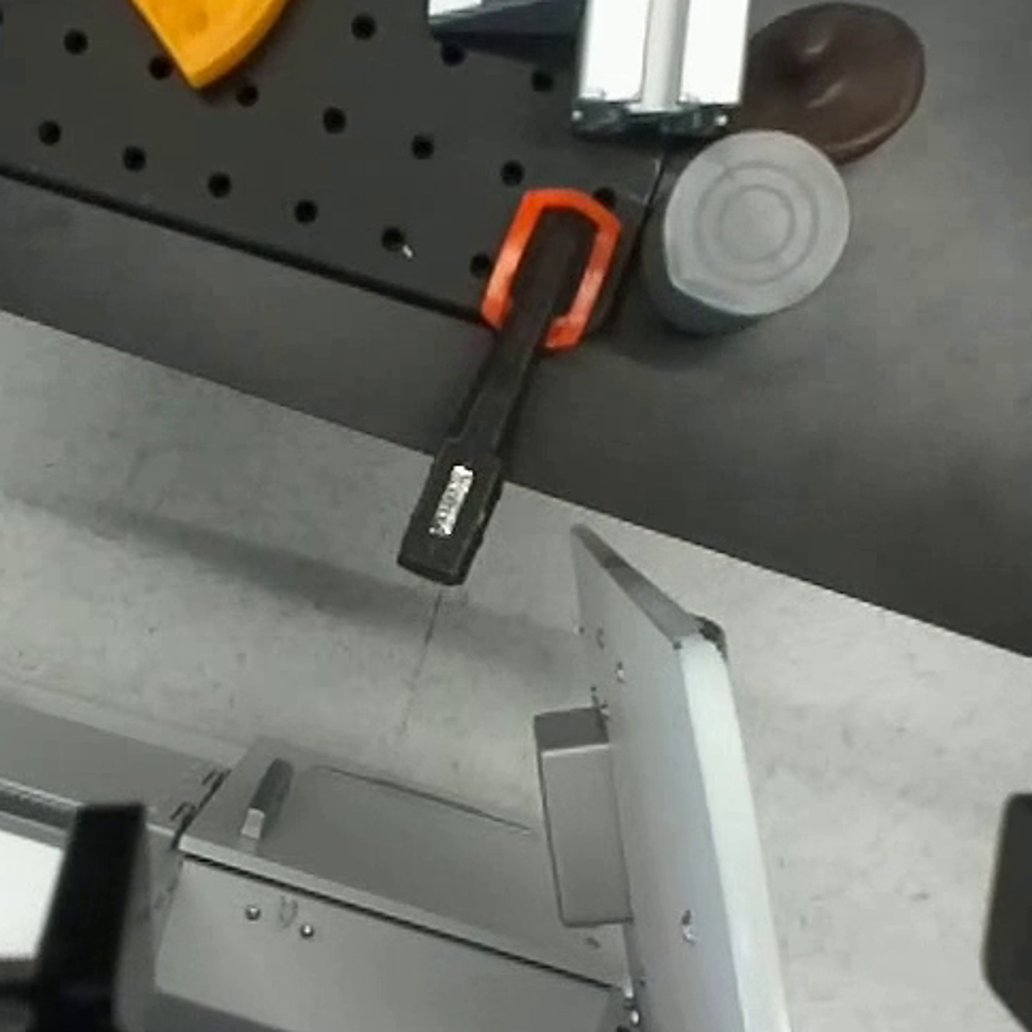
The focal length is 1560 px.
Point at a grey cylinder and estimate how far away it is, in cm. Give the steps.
Pixel: (747, 230)
Opposite edges: (690, 157), (790, 308)
Apparent span = sqrt((790 - 690)^2 + (308 - 157)^2) = 181 px
Actual span ≈ 4.4 cm
Distance from the camera = focal length * actual span / apparent span = 1560 * 4.4 / 181 = 37.9 cm
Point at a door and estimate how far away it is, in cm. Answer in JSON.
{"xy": [713, 877], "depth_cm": 33.9}
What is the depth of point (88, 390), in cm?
120.0
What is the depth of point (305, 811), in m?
1.01
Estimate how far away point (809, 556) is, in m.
0.45
